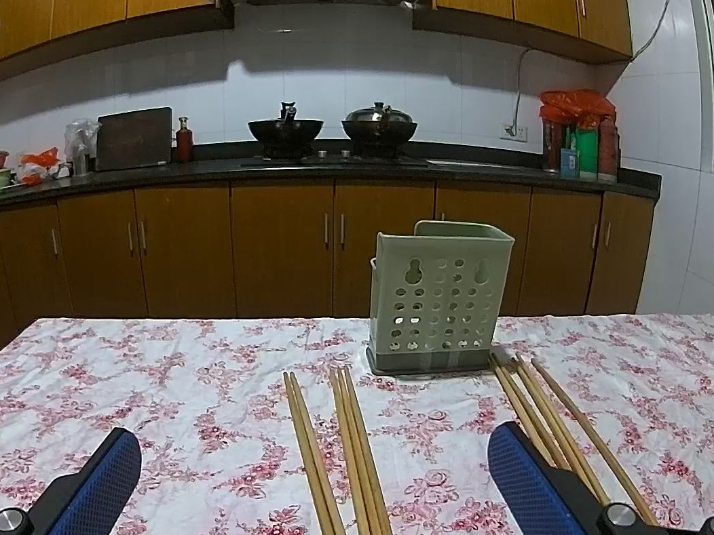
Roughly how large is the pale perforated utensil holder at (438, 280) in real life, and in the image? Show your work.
Real size ≈ 15.9 cm
Edges: (437, 372), (443, 221)
Apparent size = √((443 − 437)² + (372 − 221)²) = 151 px
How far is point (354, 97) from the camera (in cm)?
187.1
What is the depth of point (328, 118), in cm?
190.6
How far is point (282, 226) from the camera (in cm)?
153.2
